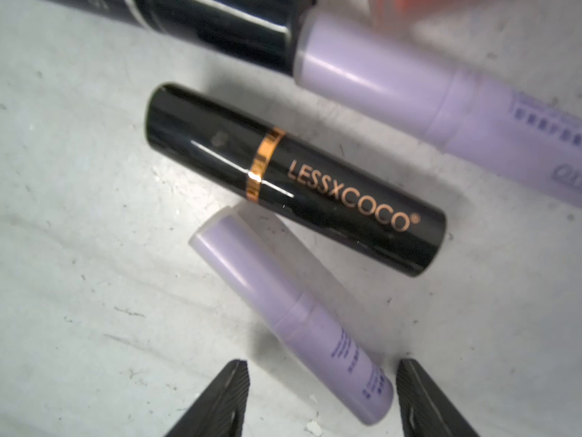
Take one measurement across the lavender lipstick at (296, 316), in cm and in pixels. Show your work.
True span ≈ 8.4 cm
Edges: (207, 222), (386, 412)
Span in pixels = √((386 − 207)² + (412 − 222)²) = 261 px
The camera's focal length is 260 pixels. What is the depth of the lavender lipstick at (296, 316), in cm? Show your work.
Depth = focal length × true span ÷ span in pixels = 260 × 8.4 ÷ 261 = 8.4 cm
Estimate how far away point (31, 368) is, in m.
0.120
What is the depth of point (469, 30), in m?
0.065
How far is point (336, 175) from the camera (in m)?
0.066
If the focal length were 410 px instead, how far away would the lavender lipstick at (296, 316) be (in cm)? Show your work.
Depth = focal length × true span ÷ span in pixels = 410 × 8.4 ÷ 261 = 13.2 cm
